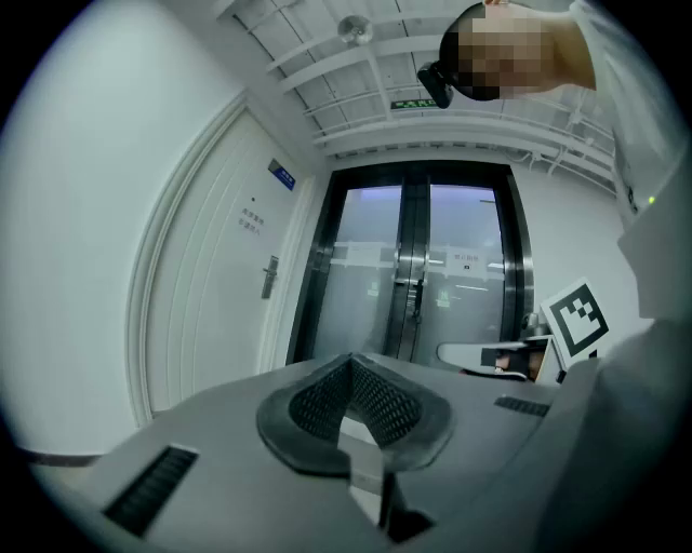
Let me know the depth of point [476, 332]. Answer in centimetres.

97

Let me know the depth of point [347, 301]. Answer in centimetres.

144

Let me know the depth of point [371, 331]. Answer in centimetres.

128

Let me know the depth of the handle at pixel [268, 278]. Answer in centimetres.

120

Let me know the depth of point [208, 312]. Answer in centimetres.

79

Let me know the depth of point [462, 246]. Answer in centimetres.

115

